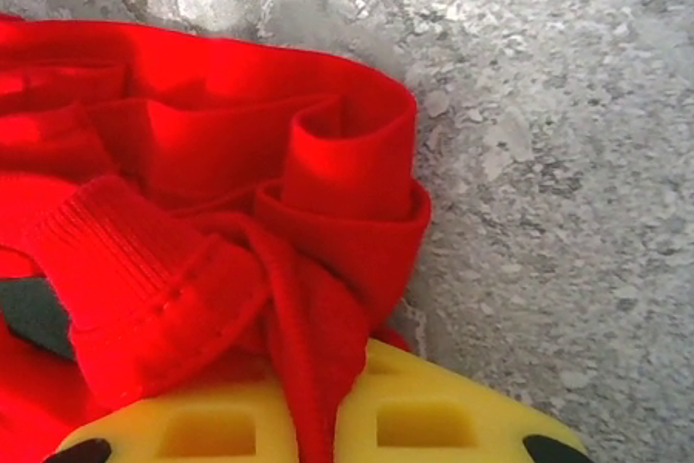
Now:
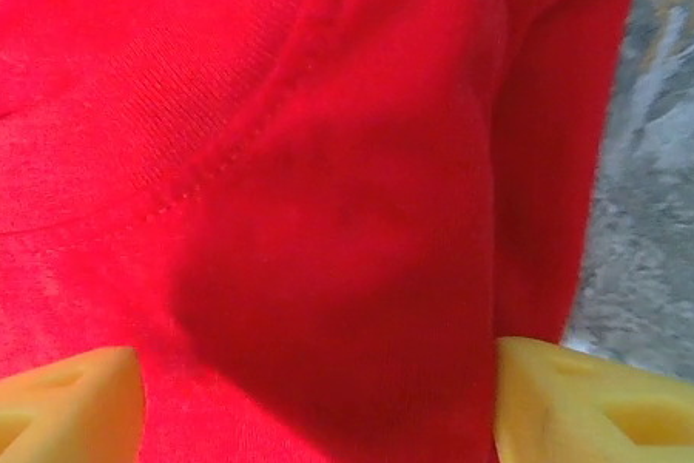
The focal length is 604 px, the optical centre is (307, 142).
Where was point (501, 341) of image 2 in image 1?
on the gripper
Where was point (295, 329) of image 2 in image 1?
out of view
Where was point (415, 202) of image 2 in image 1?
out of view
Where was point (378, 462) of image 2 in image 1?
out of view
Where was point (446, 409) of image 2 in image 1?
out of view
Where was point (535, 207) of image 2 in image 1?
out of view
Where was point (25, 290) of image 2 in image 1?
out of view
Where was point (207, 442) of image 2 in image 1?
out of view
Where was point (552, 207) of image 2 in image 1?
out of view
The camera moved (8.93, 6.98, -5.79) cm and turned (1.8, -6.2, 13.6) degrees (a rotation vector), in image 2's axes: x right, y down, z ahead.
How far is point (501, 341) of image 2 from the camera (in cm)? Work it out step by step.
Match in image 1: it moves with the camera, so can't triangulate
Depth ≈ 8.8 cm
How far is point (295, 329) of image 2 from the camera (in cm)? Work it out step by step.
Match in image 1: out of view, so can't triangulate
Depth ≈ 9.0 cm
